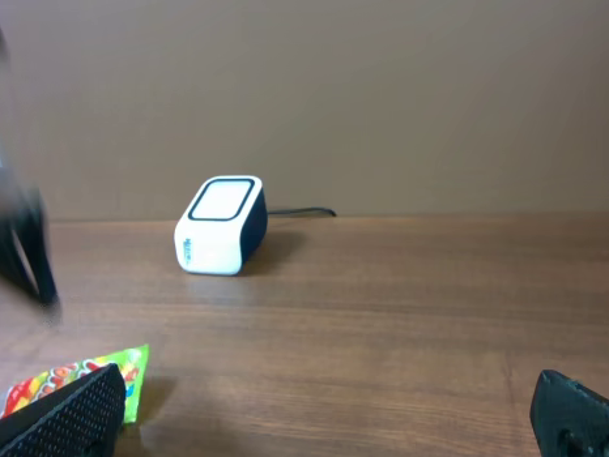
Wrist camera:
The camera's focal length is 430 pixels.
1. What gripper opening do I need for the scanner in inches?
4.4
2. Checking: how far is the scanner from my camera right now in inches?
19.9
